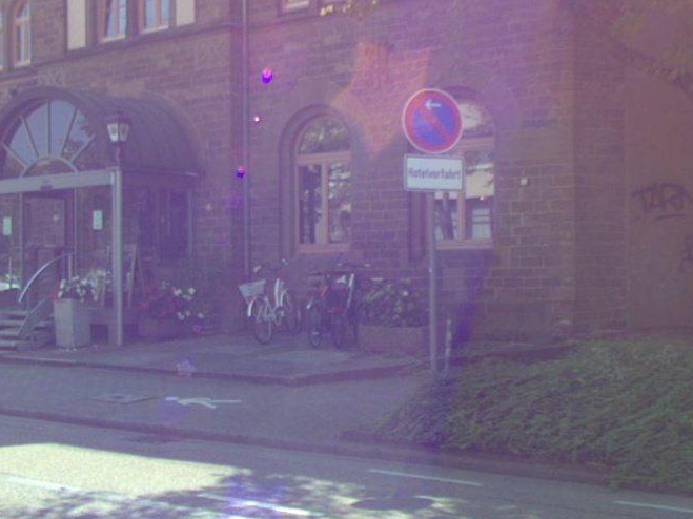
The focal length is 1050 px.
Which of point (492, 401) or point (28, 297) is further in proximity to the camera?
point (28, 297)

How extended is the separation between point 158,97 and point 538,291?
305 inches

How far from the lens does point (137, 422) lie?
10892 millimetres

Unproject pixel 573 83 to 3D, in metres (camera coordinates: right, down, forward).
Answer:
(3.12, -2.39, 15.28)

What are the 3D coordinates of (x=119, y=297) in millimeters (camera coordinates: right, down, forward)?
(-4338, 710, 19606)

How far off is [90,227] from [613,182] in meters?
9.96

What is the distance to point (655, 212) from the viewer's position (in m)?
15.9

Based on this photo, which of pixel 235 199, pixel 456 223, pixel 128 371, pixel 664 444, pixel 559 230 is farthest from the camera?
pixel 235 199

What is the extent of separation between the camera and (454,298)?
638 inches

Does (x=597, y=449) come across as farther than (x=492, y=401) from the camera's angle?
No

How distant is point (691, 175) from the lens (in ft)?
53.5

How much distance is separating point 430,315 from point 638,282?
3.12 m

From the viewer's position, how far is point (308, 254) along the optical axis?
1797 centimetres

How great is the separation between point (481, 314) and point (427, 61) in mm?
3859

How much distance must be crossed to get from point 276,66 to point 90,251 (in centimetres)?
538

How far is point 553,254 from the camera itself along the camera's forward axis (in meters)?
15.4

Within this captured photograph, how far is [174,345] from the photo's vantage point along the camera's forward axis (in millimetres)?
16935

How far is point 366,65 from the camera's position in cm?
1701

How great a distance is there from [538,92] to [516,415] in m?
7.50

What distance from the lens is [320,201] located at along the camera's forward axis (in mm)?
17716

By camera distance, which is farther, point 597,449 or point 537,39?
point 537,39

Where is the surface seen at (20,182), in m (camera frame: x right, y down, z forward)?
(-5.79, -1.34, 18.05)

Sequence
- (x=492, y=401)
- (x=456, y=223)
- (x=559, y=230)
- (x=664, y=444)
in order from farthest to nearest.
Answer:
(x=456, y=223) > (x=559, y=230) > (x=492, y=401) > (x=664, y=444)
